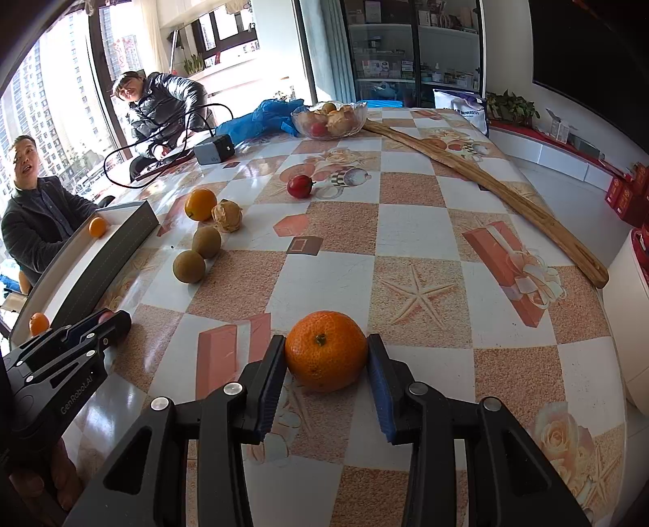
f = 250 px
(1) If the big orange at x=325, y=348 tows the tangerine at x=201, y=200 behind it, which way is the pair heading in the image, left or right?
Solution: Right.
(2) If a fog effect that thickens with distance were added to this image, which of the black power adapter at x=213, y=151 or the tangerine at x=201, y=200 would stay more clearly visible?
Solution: The tangerine.
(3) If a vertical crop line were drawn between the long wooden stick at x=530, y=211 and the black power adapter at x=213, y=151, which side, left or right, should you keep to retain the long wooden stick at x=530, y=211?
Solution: Right.
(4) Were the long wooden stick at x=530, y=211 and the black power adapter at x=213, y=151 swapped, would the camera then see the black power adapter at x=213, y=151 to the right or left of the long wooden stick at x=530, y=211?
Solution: Right.
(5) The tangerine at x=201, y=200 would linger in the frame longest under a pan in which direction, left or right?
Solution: Left.
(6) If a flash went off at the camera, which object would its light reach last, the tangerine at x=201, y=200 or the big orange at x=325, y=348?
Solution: The tangerine.
